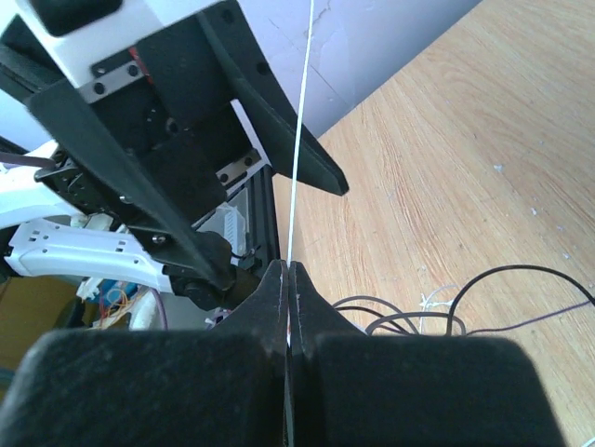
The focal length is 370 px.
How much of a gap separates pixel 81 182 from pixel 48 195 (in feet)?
0.170

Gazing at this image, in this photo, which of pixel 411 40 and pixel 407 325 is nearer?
pixel 407 325

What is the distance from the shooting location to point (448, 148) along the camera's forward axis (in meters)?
0.442

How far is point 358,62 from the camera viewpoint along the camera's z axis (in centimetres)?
64.6

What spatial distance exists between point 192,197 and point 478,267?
27.2cm

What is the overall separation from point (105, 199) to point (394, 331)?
0.297 meters

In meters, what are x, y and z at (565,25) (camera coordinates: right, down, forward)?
(0.300, -0.226, 0.408)

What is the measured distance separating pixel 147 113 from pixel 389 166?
1.230 feet

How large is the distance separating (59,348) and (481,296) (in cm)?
35.6

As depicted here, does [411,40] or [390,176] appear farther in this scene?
[411,40]

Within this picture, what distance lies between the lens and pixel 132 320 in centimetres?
78.4

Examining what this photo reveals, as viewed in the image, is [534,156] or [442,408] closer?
[442,408]

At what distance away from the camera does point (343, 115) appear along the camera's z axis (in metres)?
0.715

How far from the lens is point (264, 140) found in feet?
0.700

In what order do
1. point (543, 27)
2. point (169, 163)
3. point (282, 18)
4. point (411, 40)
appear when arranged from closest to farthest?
point (169, 163) → point (543, 27) → point (282, 18) → point (411, 40)

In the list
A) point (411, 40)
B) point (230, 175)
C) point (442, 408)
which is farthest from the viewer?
point (411, 40)

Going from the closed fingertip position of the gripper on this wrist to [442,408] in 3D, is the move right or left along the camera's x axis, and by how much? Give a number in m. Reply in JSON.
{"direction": "right", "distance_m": 0.017}

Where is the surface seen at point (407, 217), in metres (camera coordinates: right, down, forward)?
(0.129, -0.010, 0.435)

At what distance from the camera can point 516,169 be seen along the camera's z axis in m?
0.366

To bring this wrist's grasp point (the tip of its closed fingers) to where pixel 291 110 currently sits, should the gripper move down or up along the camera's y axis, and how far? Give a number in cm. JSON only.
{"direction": "up", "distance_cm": 7.8}

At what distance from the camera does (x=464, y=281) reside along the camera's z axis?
13.72 inches

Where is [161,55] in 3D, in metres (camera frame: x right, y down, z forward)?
(-0.067, -0.083, 0.176)

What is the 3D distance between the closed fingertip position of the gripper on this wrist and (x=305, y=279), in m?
0.032

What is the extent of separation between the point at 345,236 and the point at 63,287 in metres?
3.267

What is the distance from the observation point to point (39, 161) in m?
0.305

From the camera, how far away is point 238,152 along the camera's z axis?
24.0 cm

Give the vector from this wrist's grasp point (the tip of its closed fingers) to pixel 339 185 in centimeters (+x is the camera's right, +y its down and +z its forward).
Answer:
(2.5, -3.8, 3.0)
